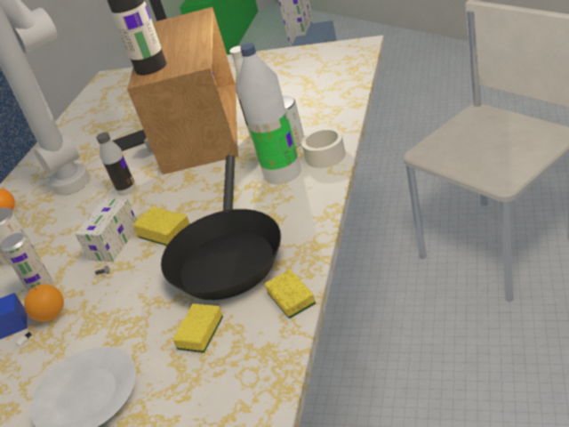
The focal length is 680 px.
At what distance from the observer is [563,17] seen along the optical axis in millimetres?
2020

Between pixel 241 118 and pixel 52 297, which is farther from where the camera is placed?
pixel 241 118

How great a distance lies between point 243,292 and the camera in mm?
1248

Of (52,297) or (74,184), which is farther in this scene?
(74,184)

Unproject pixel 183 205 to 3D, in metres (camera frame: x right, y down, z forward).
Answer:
(-0.227, -0.019, 1.529)

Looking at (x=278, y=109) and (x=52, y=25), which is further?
(x=52, y=25)

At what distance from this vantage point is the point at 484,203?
8.955ft

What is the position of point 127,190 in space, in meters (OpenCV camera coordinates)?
(-0.373, -0.054, 1.614)

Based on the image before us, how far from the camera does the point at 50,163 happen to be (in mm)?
1623

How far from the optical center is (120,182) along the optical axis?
5.242ft

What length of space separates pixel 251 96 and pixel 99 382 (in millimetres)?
621

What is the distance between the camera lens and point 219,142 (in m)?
1.61

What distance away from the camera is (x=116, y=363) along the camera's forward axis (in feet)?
3.84

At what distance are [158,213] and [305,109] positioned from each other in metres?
0.51

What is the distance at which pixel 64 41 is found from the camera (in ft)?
13.82

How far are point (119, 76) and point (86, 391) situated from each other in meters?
1.32

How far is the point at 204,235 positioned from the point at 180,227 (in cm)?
6.1

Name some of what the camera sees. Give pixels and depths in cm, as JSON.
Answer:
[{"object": "bottle", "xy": [267, 118], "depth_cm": 140.6}, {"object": "can", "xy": [25, 261], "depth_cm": 132.8}]
